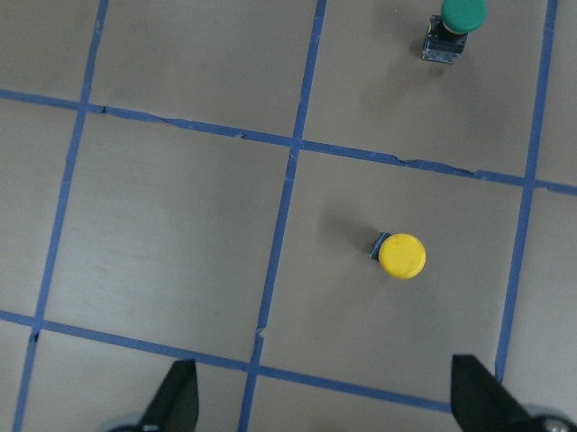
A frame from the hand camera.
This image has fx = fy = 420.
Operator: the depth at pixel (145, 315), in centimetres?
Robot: 44.5 cm.
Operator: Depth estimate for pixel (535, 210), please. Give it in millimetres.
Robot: 421 mm.
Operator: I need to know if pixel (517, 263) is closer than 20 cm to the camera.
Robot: No.
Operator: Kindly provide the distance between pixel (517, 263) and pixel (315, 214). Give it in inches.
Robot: 8.2 in.
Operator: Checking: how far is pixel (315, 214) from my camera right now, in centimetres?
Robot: 43.7 cm.
